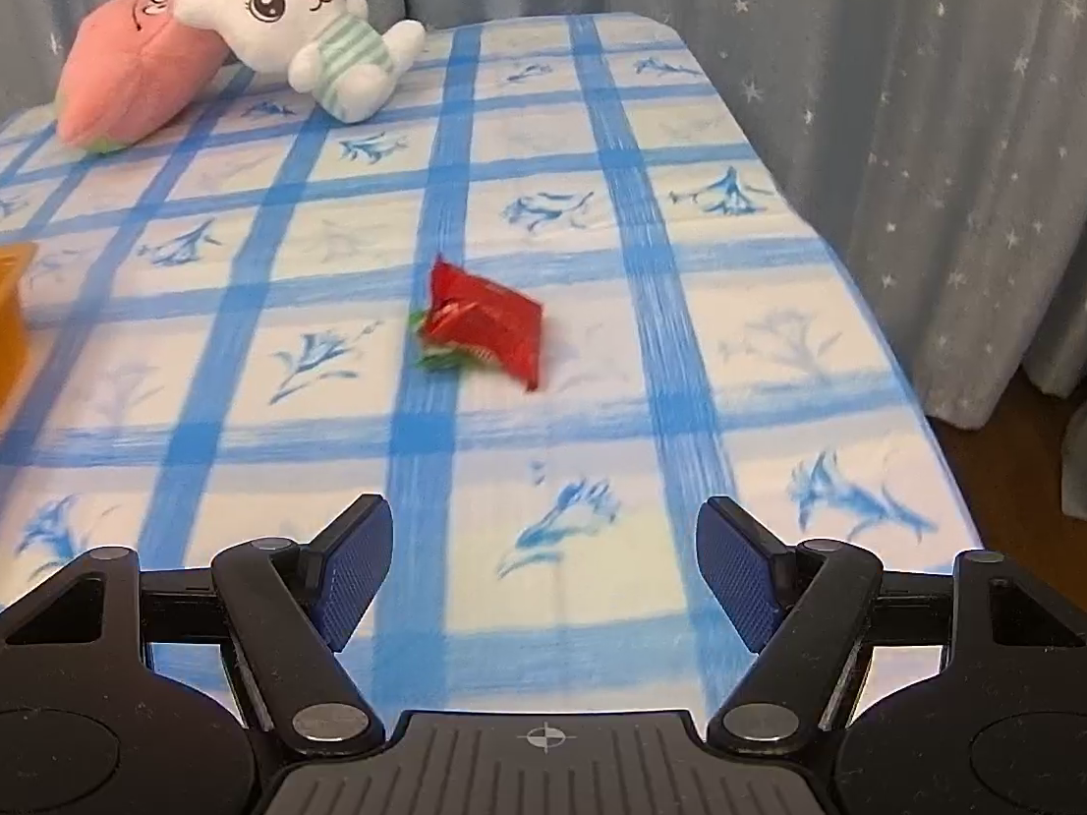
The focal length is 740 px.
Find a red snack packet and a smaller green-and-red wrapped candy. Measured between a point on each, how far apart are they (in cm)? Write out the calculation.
Red snack packet: pixel (487, 323), depth: about 33.0 cm
Smaller green-and-red wrapped candy: pixel (437, 355), depth: about 34.9 cm
Offset in the image plane: about 2.9 cm
Depth offset = 34.9 - 33.0 = 1.9 cm
Distance = sqrt(offset in the image plane^2 + depth offset^2) = sqrt(2.9^2 + 1.9^2) = 3.5 cm
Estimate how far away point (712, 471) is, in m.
0.296
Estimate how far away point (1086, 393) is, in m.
1.216
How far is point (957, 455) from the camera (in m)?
1.173
